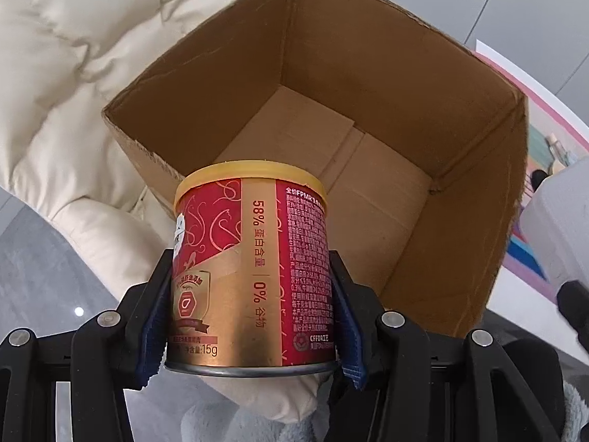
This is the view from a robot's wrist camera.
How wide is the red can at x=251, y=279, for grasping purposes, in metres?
About 0.047 metres.
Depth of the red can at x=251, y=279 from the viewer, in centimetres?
It's 7.9 centimetres away.
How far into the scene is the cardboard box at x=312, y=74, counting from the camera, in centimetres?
Roughly 43.4 centimetres.
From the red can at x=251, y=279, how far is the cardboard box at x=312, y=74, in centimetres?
Approximately 40.6 centimetres.
